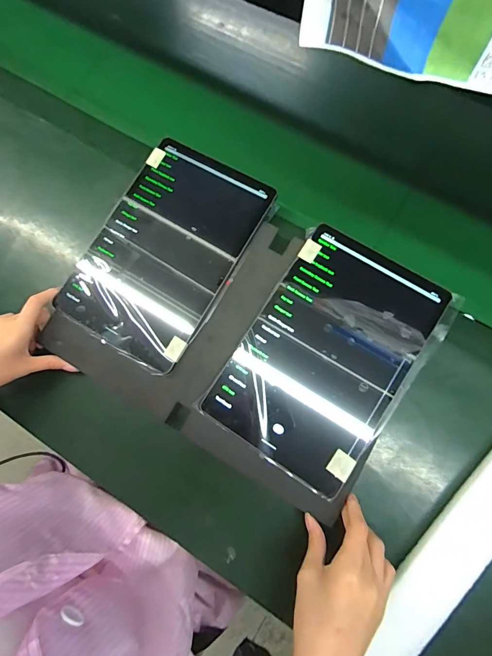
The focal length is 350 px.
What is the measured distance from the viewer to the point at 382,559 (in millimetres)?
324

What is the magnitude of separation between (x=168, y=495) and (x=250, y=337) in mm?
202

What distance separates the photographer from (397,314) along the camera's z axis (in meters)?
0.39

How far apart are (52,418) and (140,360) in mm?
137

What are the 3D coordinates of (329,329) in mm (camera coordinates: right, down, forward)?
(93, 2, 391)

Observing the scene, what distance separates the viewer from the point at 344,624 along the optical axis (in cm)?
27.8

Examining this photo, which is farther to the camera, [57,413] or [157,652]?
[57,413]

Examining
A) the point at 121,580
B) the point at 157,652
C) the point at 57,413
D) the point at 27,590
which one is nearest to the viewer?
the point at 27,590

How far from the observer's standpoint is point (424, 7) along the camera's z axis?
171 mm

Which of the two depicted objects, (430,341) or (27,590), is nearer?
(27,590)

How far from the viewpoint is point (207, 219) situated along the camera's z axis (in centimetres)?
43.2

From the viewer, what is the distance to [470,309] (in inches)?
17.58

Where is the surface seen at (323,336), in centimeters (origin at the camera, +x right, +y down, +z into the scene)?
(8.5, 0.9, 38.9)

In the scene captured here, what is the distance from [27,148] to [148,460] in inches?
18.03

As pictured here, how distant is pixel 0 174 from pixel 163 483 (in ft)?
1.55

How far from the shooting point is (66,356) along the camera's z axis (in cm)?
41.1

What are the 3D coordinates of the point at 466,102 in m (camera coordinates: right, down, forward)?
(0.318, -0.325, 0.508)

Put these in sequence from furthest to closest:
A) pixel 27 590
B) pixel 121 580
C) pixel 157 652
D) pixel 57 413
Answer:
1. pixel 57 413
2. pixel 121 580
3. pixel 157 652
4. pixel 27 590

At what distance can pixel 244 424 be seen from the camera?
1.236ft

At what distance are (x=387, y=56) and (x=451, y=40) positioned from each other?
30 millimetres

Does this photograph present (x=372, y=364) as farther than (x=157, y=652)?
Yes

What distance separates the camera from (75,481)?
0.40 m

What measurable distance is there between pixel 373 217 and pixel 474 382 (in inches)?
9.41
